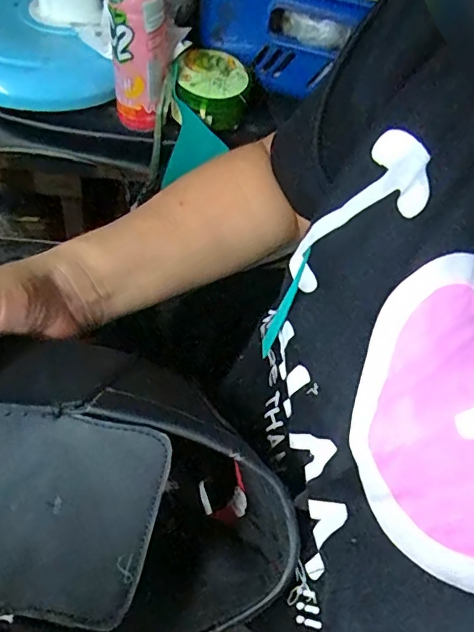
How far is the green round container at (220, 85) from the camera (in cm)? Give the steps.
Endpoints: (217, 49), (217, 132)
Physical size ≈ 10.3 cm
Apparent size = 132 − 49 = 83 px
Focal length ≈ 500 px
Depth = focal length × physical size ÷ apparent size = 500 × 10.3 ÷ 83 = 62.0 cm
